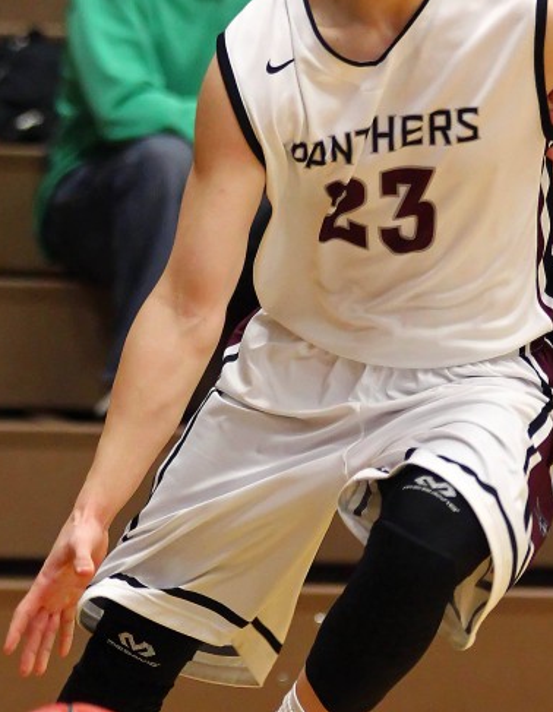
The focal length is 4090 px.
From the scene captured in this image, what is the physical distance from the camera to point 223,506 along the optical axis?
6.60 meters

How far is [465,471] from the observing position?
20.4 feet

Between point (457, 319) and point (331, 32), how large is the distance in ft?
1.69

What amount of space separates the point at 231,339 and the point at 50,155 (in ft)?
13.3

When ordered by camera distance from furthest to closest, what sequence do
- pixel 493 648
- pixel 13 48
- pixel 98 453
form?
1. pixel 13 48
2. pixel 493 648
3. pixel 98 453

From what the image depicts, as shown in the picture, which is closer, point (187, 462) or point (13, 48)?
point (187, 462)

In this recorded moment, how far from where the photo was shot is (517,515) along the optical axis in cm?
630

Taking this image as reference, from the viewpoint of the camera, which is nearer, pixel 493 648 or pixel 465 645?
pixel 465 645

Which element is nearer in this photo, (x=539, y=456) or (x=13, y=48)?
(x=539, y=456)

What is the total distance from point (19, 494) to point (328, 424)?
3.66 metres

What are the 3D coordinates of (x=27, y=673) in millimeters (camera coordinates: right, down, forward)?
(-360, 458, 5911)

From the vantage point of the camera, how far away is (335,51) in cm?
668

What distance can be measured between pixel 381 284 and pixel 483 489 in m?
0.63

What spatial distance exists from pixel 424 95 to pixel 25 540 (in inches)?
154

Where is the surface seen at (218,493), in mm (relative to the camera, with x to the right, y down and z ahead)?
(-94, 225, 6685)

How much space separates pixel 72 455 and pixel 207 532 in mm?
3670

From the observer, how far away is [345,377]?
6761mm

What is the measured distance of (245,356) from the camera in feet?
22.9

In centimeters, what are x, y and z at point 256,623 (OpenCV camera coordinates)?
(-3, 45, 689)

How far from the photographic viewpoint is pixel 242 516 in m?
6.62

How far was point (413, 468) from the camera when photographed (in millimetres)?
6271

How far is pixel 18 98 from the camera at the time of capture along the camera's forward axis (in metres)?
11.9

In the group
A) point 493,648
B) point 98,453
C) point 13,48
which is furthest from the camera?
point 13,48
